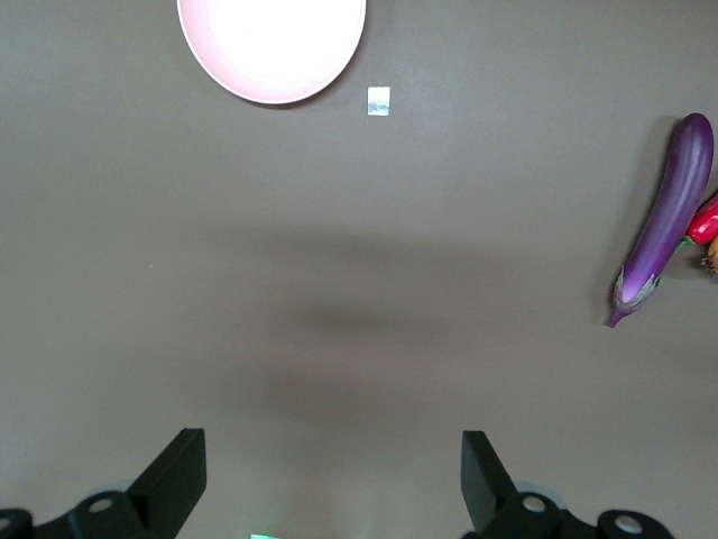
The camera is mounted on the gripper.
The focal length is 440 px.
- tool-frame move to the pink plate at (273, 51): 8.9 cm to the left, 28.0 cm up and 33.9 cm forward.
